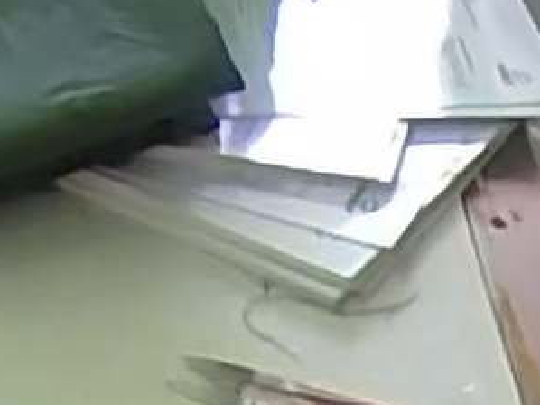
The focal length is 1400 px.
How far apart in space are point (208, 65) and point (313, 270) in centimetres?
10.6

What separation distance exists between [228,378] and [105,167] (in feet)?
0.477

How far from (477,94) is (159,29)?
0.183 metres

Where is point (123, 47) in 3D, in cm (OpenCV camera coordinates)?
(-6.7, -7.1, 64.6)

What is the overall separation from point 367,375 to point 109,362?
0.109 metres

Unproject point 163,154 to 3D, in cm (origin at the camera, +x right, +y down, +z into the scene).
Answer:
(-5.2, -2.4, 68.8)

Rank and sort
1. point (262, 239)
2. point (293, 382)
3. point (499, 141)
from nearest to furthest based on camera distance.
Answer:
point (293, 382), point (262, 239), point (499, 141)

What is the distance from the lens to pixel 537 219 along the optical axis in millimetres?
698

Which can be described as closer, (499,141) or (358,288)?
(358,288)

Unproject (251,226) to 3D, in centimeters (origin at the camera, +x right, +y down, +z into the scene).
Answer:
(-0.8, 1.1, 65.7)

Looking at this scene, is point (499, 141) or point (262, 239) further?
point (499, 141)

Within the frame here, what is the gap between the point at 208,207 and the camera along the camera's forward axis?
0.672 m

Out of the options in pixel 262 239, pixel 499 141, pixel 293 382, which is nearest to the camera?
pixel 293 382

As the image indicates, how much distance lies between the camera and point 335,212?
66.0 cm

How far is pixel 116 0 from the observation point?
662 mm

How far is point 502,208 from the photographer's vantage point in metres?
0.699

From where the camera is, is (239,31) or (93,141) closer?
(93,141)

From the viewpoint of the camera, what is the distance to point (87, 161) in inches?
26.57

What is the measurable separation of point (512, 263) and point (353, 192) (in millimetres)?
83

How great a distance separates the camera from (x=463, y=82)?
0.738m

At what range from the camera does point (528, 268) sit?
665 millimetres

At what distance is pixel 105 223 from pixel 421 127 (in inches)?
6.71

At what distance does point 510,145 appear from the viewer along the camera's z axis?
2.429ft
